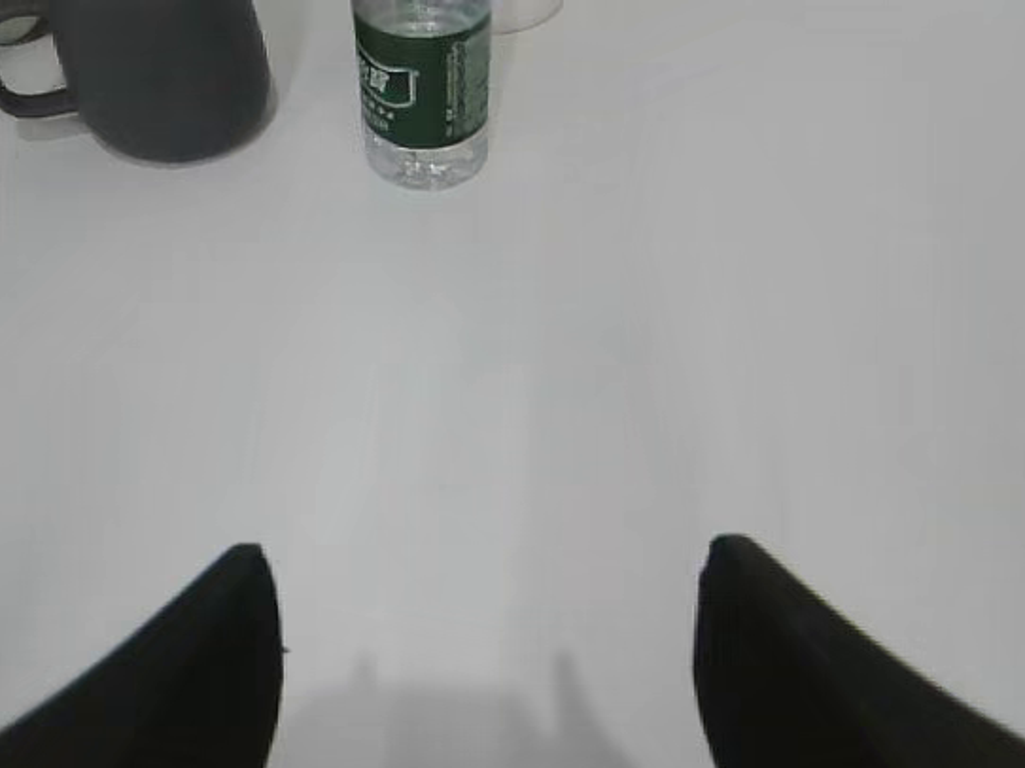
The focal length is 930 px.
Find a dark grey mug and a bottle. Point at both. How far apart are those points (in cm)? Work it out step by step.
Dark grey mug: pixel (169, 80), depth ≈ 38.3 cm
Bottle: pixel (420, 48), depth ≈ 36.0 cm
Offset across the image ≈ 10.5 cm
Depth offset = 38.3 − 36.0 = 2.3 cm
Total distance = √(offset across the image² + depth offset²) = √(10.5² + 2.3²) = 10.7 cm
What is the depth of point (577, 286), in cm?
38.5
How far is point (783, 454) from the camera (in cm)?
34.0
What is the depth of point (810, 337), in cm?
37.3
